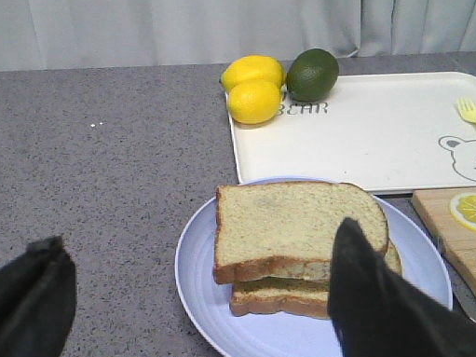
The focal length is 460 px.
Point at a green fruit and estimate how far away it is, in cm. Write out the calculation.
Location: (311, 75)
Endpoints: (312, 48), (312, 101)
Size in pixels = 101 - 48 = 53 px
Physical size ≈ 7.2 cm
Distance = focal length · physical size / size in pixels = 460 · 7.2 / 53 = 62.5 cm
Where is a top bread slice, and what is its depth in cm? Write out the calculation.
Location: (277, 229)
Endpoints: (215, 233), (387, 229)
Size in pixels = √((387 - 215)² + (233 - 229)²) = 172 px
Physical size ≈ 13.9 cm
Distance = focal length · physical size / size in pixels = 460 · 13.9 / 172 = 37.2 cm
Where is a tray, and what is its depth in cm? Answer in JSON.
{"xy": [388, 133], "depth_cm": 58.6}
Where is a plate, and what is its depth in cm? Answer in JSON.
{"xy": [291, 350], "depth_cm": 35.2}
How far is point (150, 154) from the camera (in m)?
0.566
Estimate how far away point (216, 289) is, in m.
0.396
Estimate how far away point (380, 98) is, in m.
0.658
